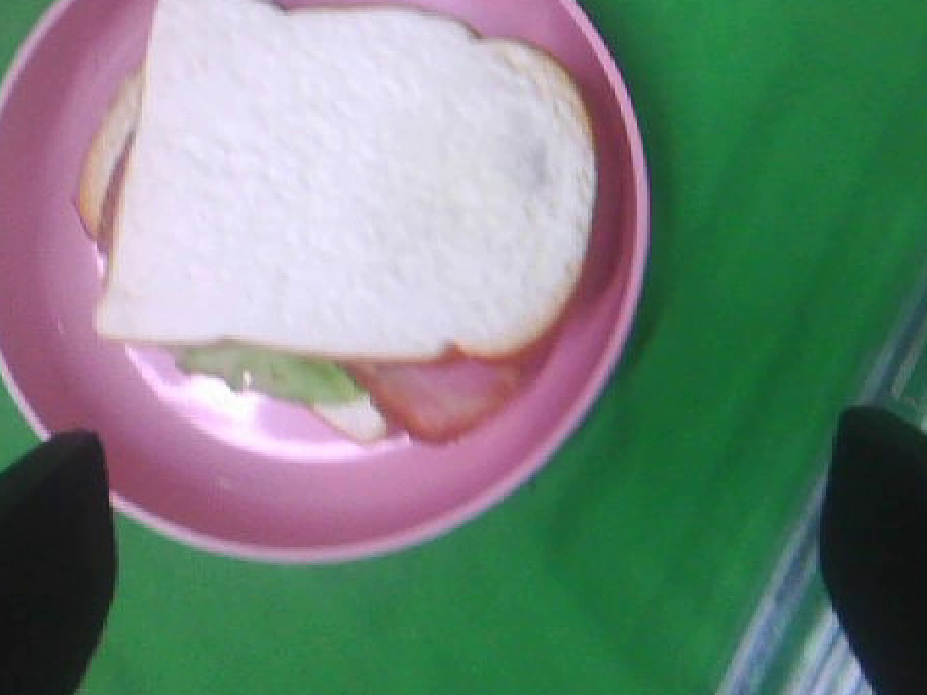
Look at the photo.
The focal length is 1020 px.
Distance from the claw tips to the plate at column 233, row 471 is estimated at twenty-two centimetres.
